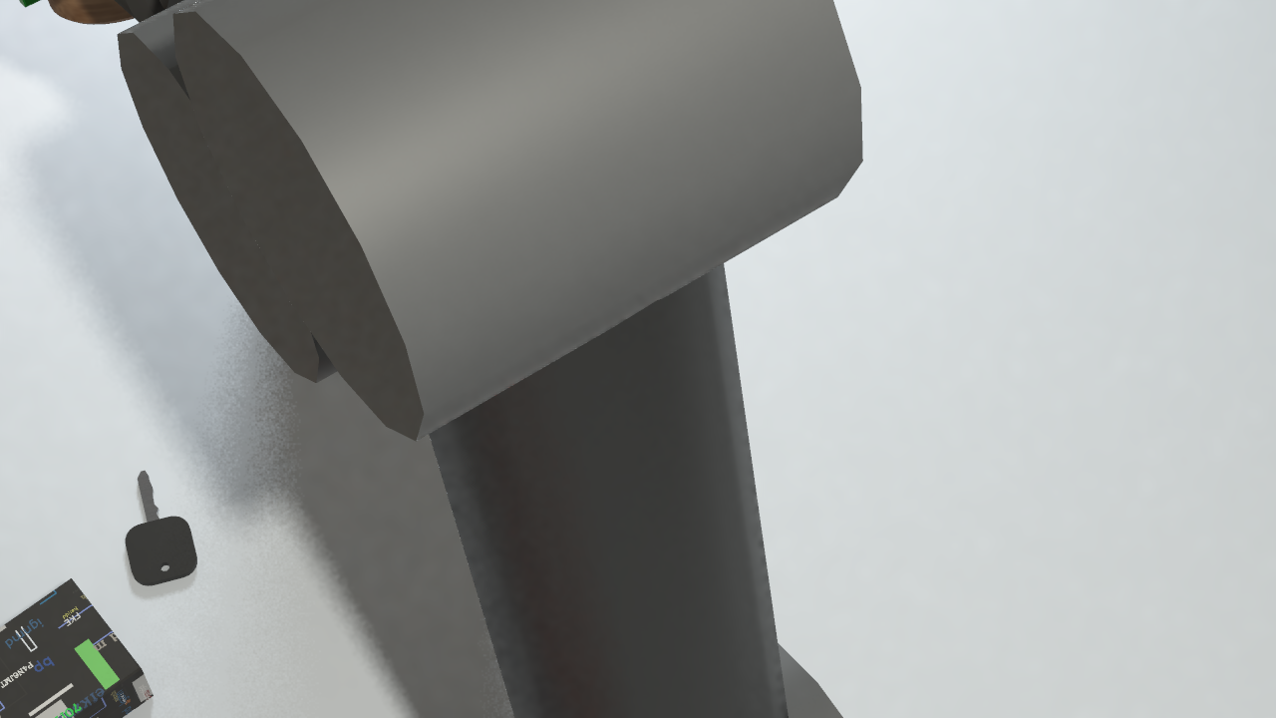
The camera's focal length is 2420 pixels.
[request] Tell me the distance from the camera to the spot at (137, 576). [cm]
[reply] 101.0 centimeters
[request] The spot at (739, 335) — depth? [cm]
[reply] 107.5 centimeters
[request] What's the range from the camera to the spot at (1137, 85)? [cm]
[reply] 114.2 centimeters
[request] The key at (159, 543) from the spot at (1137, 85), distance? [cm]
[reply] 49.9 centimeters
